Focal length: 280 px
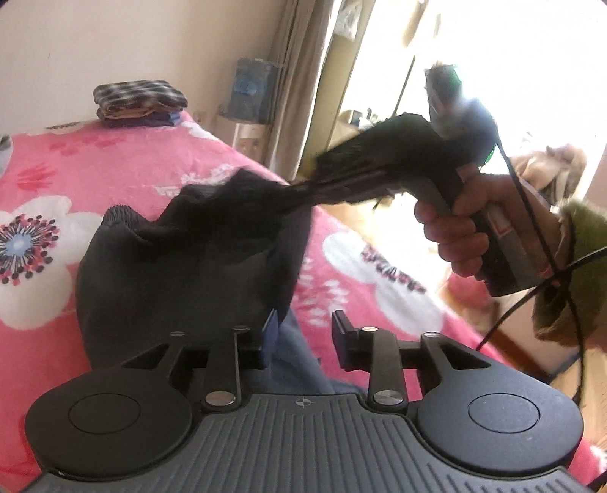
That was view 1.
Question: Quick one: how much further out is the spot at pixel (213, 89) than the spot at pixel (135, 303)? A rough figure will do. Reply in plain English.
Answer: The range offset of the spot at pixel (213, 89) beyond the spot at pixel (135, 303) is 1246mm.

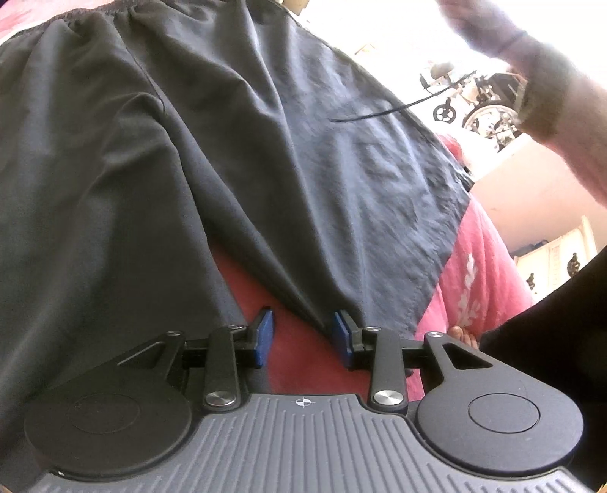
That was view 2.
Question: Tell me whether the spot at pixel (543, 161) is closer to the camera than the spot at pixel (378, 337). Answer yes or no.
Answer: no

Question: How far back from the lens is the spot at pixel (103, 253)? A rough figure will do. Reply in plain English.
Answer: The estimated depth of the spot at pixel (103, 253) from the camera is 122mm.

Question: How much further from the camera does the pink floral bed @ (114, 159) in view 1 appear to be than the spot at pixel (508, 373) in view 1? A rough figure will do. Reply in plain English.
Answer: The pink floral bed @ (114, 159) in view 1 sits deeper in the scene than the spot at pixel (508, 373) in view 1, by 355mm.

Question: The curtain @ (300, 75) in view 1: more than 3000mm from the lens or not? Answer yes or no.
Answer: no

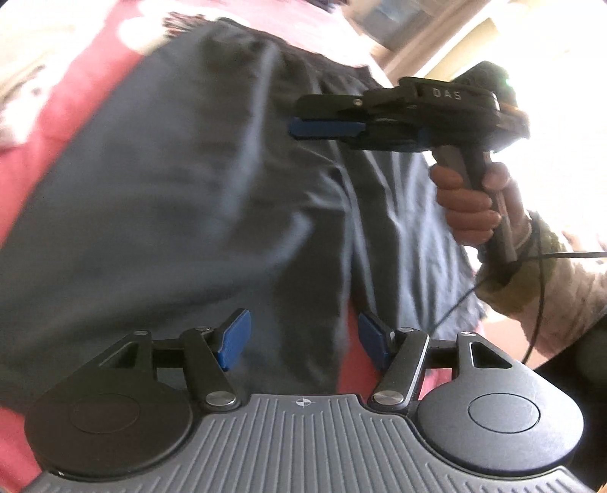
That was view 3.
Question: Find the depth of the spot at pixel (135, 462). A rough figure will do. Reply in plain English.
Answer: The spot at pixel (135, 462) lies at roughly 36mm from the camera.

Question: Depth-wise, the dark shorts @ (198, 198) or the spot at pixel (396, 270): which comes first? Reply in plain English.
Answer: Comparing the dark shorts @ (198, 198) and the spot at pixel (396, 270), the smaller distance from the camera belongs to the dark shorts @ (198, 198).

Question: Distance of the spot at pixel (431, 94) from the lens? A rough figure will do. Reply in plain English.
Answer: The z-distance from the camera to the spot at pixel (431, 94) is 145mm.

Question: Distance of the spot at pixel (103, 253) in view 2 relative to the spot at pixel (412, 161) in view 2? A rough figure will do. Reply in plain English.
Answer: A string stretched from the spot at pixel (412, 161) in view 2 to the spot at pixel (103, 253) in view 2 would measure 268mm.

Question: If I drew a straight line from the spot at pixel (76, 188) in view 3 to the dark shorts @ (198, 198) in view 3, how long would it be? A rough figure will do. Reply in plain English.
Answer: The distance of the spot at pixel (76, 188) in view 3 from the dark shorts @ (198, 198) in view 3 is about 95mm.

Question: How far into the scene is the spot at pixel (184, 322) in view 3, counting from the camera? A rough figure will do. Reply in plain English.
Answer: The distance between the lens and the spot at pixel (184, 322) in view 3 is 177mm.

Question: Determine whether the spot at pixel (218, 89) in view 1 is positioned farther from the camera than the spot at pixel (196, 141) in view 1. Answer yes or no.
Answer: yes

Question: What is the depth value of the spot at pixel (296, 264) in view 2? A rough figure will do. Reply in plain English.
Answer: The depth at the spot at pixel (296, 264) in view 2 is 167mm.

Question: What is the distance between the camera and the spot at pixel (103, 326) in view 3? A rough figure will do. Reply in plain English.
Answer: The spot at pixel (103, 326) in view 3 appears at a camera distance of 142mm.

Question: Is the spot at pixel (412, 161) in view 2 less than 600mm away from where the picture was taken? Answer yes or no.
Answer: yes

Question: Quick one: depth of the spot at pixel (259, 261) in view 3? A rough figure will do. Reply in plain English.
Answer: Measured from the camera, the spot at pixel (259, 261) in view 3 is 217mm away.

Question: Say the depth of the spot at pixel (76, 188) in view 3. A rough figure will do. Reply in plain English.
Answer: The spot at pixel (76, 188) in view 3 appears at a camera distance of 150mm.

